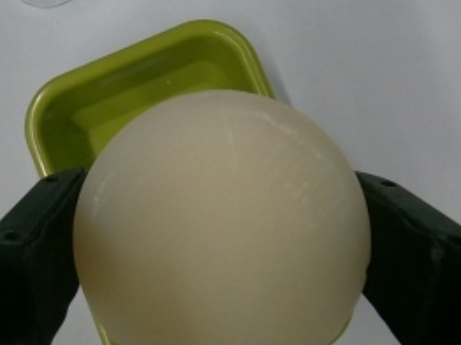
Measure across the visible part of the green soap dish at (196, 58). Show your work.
Actual span ≈ 9.0 cm
Edges: (27, 139), (251, 50)
Span in pixels = √((251 - 27)² + (139 - 50)²) = 241 px
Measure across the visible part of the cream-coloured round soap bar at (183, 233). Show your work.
Actual span ≈ 6.3 cm
Edges: (74, 233), (368, 233)
Span in pixels = 368 - 74 = 294 px
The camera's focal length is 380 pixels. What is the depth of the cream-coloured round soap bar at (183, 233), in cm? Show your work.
Distance = focal length · actual span / span in pixels = 380 · 6.3 / 294 = 8.1 cm
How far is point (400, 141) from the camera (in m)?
0.171
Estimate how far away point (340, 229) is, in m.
0.078
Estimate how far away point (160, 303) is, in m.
0.077
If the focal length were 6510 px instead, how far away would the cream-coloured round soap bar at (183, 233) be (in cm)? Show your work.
Distance = focal length · actual span / span in pixels = 6510 · 6.3 / 294 = 139.5 cm
